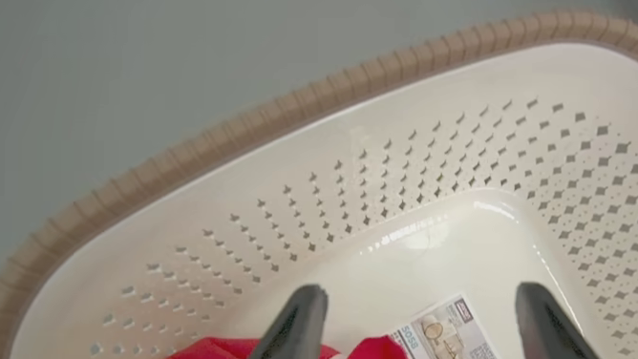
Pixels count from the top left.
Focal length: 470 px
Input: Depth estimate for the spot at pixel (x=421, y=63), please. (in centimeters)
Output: Around 19.0 cm.
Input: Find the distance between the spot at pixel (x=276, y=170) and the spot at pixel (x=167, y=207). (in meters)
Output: Around 0.044 m.
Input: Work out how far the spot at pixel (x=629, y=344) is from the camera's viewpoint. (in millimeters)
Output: Around 235 mm.
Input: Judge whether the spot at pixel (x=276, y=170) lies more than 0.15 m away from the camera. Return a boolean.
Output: True
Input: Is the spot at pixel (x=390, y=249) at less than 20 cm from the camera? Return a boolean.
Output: False
